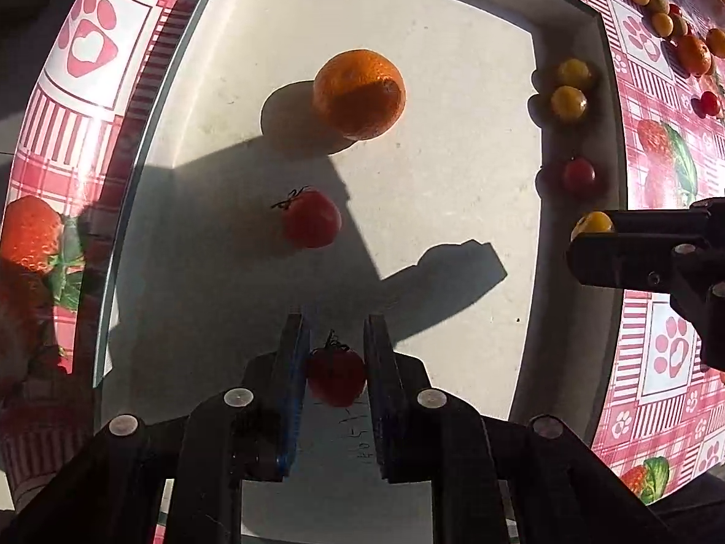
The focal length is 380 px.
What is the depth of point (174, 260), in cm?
15.1
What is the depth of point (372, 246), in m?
0.159
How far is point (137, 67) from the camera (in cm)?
15.6
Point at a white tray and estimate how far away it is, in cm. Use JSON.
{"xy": [205, 279], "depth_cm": 15.0}
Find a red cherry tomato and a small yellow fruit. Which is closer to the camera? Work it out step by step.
Red cherry tomato: at (310, 217), depth ≈ 14.0 cm
Small yellow fruit: at (570, 104), depth ≈ 16.6 cm
Comparison: 14.0 < 16.6
Answer: red cherry tomato
